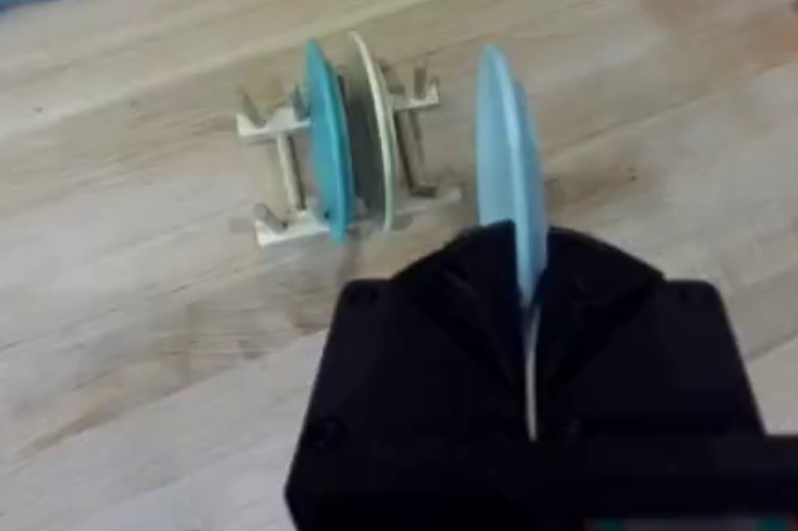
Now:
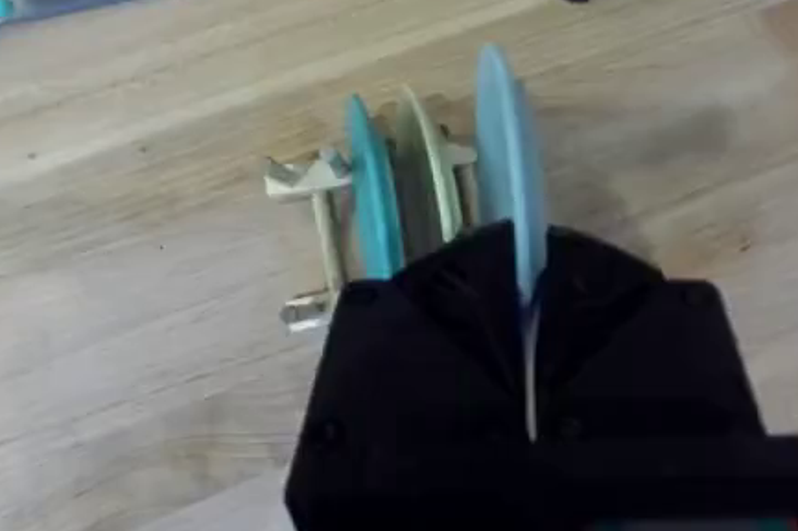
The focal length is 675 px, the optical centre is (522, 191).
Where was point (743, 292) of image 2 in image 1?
[633, 215]
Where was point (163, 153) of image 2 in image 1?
[150, 107]
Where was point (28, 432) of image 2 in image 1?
[35, 335]
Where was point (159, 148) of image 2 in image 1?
[147, 103]
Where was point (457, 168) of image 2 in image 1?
[396, 113]
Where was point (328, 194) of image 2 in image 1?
[290, 137]
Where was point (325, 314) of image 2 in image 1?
[289, 229]
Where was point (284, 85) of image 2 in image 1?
[252, 52]
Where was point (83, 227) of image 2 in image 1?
[83, 167]
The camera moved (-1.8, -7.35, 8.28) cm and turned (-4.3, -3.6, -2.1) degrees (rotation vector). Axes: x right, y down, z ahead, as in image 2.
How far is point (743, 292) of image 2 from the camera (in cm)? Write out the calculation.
Match in image 1: (633, 215)
Lens distortion: small
Without the rotation = (633, 215) rotated by (4.3, 3.6, 2.1) degrees = (677, 169)
Disparity in y = 169 - 292 = -123 px
Pixels from centre = 169 - 191 = -22 px
Depth = (focal length · move down - pixels from centre · move ahead) / disparity = (675 · (-7.35) - (-22) · 8.28) / (-123) = (-4961.25 - (-182.16)) / (-123) = -4779.09 / (-123) = 38.9 cm
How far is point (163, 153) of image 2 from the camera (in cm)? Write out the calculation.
Match in image 1: (150, 107)
Lens distortion: small
Without the rotation = (150, 107) rotated by (4.3, 3.6, 2.1) degrees = (203, 46)
Disparity in y = 46 - 153 = -107 px
Pixels from centre = 46 - 191 = -145 px
Depth = (focal length · move down - pixels from centre · move ahead) / disparity = (675 · (-7.35) - (-145) · 8.28) / (-107) = (-4961.25 - (-1200.6)) / (-107) = -3760.65 / (-107) = 35.1 cm
